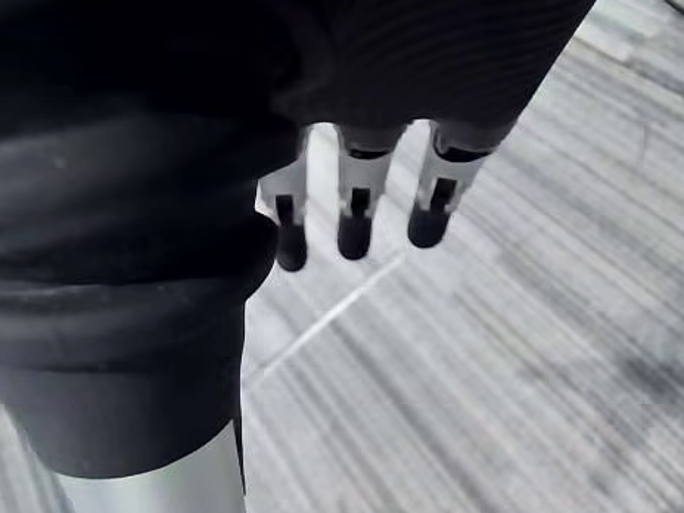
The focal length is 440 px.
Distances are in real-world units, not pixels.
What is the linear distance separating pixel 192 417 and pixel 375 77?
6.1 cm

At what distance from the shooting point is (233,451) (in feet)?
0.261

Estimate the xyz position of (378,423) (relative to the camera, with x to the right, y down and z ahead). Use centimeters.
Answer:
(3.9, 18.1, 46.5)

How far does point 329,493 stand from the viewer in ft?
1.482

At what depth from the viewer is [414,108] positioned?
9.0cm

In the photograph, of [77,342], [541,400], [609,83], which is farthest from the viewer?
[609,83]

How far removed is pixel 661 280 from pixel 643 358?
0.265 ft

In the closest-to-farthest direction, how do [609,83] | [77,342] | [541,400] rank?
1. [77,342]
2. [541,400]
3. [609,83]

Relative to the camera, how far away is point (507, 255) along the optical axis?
491 millimetres

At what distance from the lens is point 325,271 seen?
22.48 inches

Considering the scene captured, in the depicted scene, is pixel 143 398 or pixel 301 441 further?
pixel 301 441

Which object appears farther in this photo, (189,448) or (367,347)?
(367,347)

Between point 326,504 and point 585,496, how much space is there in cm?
25.0

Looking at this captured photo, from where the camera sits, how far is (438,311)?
0.493 m

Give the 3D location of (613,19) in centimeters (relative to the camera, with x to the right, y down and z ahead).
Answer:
(32.3, -27.9, 55.3)

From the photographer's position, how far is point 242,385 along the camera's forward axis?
0.547m

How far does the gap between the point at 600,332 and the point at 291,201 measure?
0.401m

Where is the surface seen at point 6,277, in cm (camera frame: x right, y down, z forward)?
(-3.6, 0.2, 4.9)

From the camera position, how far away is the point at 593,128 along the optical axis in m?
0.512

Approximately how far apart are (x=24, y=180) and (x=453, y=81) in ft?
0.212

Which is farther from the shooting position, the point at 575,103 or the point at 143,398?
the point at 575,103

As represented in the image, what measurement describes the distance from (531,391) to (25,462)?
0.711 m

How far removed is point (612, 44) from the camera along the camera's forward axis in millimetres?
542
